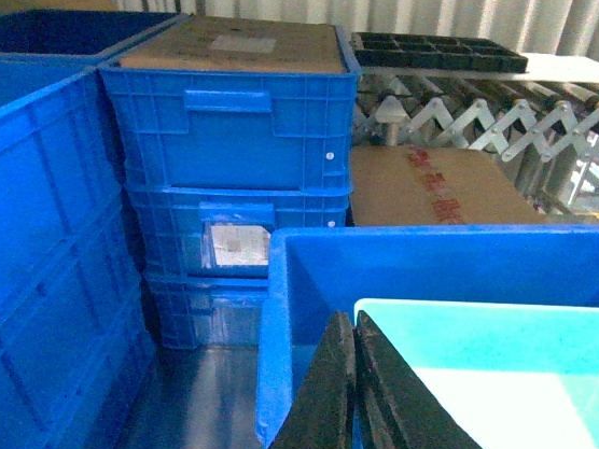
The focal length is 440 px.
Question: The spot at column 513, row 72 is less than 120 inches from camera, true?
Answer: yes

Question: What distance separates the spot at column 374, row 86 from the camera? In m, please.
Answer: 1.170 metres

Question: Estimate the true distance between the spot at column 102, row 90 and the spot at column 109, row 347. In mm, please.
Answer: 343 millimetres

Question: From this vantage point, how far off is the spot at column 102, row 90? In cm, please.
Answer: 55.6 centimetres

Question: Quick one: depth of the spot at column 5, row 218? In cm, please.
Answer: 40.2 centimetres

